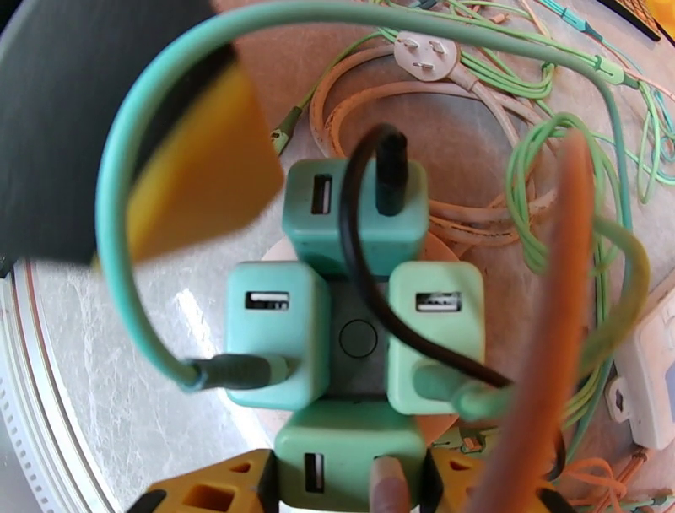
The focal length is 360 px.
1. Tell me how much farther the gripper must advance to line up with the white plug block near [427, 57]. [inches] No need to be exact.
6 inches
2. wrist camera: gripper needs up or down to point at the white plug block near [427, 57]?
up
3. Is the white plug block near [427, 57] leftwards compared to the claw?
no
